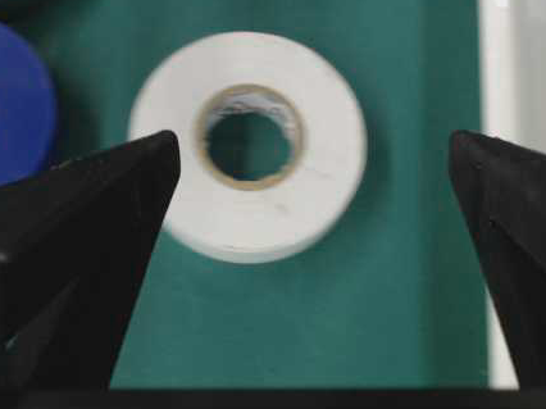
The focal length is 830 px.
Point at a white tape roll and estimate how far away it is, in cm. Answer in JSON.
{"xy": [233, 221], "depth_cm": 25.7}
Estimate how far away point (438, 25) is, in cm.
31.1
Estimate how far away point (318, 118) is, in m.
0.272
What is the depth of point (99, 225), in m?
0.115
